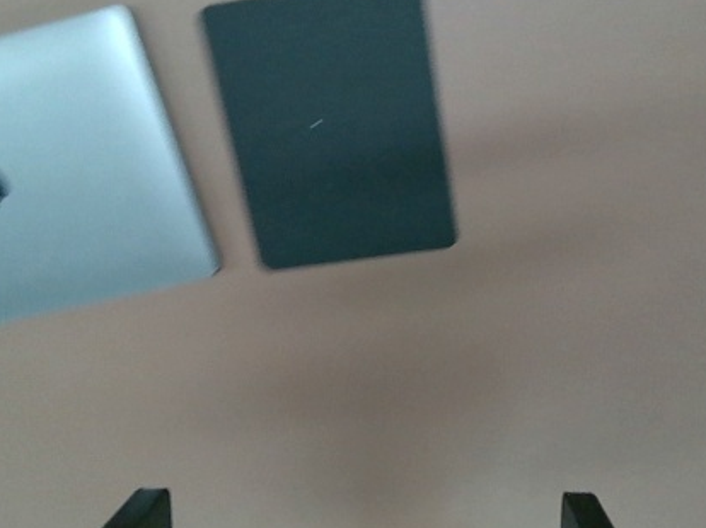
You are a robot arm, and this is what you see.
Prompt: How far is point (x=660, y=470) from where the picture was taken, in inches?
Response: About 22.9 in

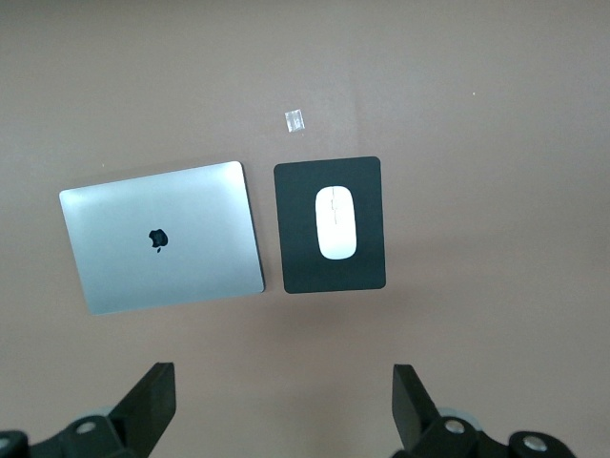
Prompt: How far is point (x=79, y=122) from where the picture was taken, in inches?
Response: About 22.5 in

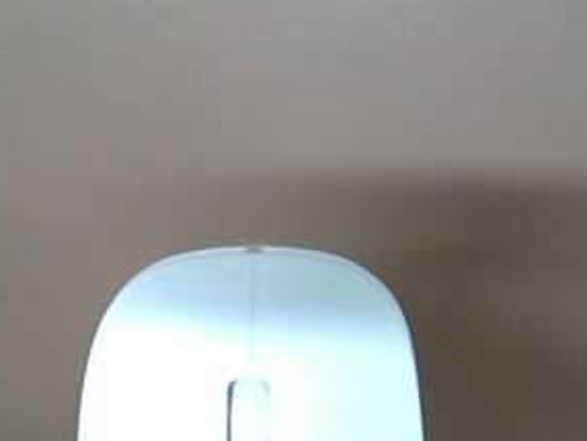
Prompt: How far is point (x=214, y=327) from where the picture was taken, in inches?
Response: About 5.4 in

